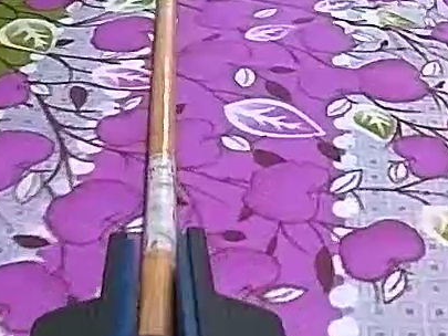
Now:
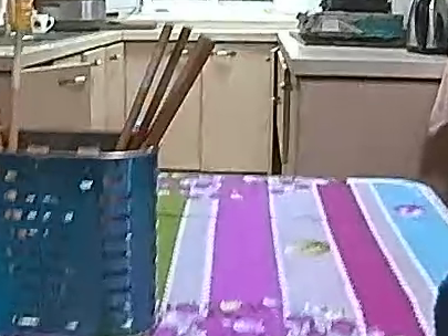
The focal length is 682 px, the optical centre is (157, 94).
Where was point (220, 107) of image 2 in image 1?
out of view
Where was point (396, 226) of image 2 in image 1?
out of view
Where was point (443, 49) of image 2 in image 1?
out of view
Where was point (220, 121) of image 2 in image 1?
out of view
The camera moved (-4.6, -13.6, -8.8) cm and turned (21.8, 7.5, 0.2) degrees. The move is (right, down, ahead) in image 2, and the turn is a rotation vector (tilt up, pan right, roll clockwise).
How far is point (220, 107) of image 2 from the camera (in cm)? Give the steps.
Match in image 1: out of view, so can't triangulate
Depth ≈ 337.5 cm
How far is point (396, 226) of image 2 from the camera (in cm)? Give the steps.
Match in image 1: out of view, so can't triangulate
Depth ≈ 68.6 cm
